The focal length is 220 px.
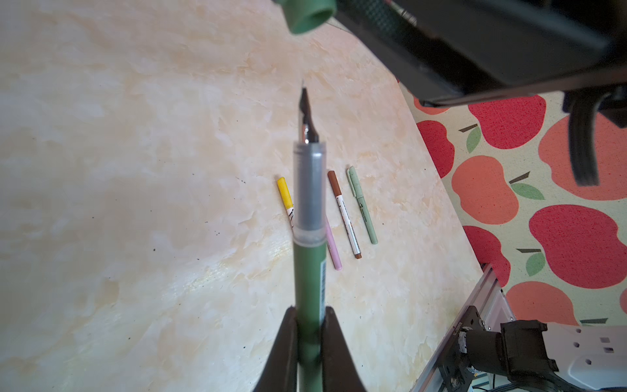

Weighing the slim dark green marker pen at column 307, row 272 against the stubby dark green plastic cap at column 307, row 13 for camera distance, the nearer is the stubby dark green plastic cap.
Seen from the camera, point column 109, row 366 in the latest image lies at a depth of 0.172 meters.
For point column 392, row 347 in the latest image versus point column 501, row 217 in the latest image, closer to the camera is point column 392, row 347 in the latest image.
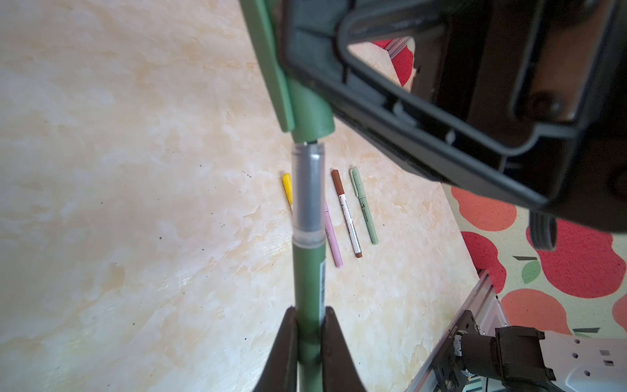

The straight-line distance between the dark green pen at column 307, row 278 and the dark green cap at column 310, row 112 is 0.050 meters.
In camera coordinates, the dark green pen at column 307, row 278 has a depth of 0.074 meters.
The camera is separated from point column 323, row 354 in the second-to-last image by 0.069 meters.
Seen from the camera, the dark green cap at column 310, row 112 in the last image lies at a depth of 0.059 meters.
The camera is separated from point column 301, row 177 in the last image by 0.065 meters.
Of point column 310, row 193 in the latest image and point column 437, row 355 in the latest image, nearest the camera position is point column 310, row 193 in the latest image.
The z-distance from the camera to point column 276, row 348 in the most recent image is 0.069 meters.
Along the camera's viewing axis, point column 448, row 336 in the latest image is 0.436 meters out.
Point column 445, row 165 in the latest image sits 0.062 meters from the camera.
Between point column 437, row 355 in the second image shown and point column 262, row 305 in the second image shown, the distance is 0.357 meters.
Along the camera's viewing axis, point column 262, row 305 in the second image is 0.249 meters out.
